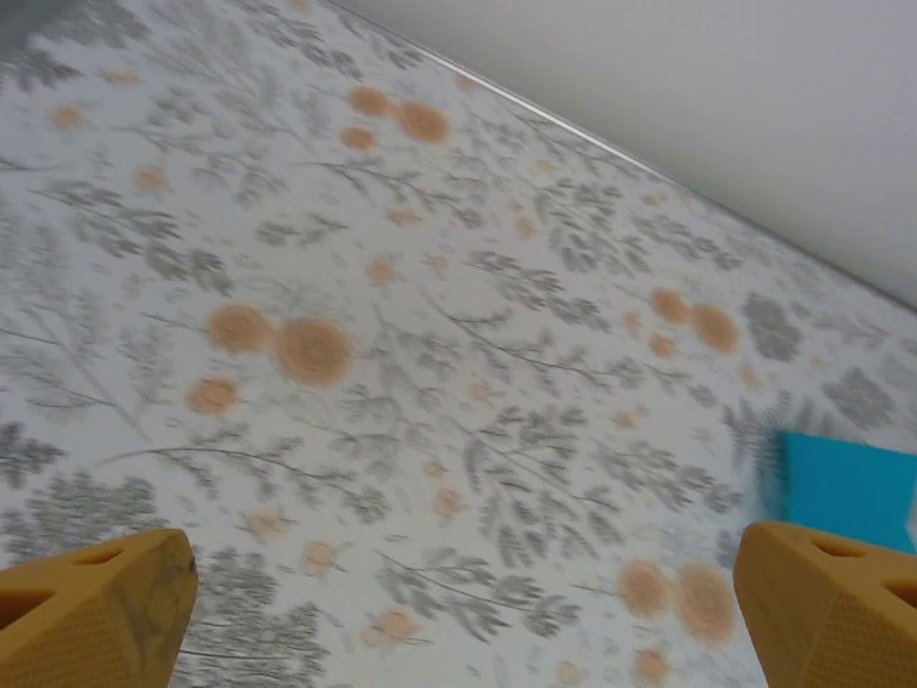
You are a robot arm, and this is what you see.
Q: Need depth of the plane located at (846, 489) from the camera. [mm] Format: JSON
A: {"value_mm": 340}
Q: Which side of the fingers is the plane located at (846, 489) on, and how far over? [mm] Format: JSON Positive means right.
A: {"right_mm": 235}
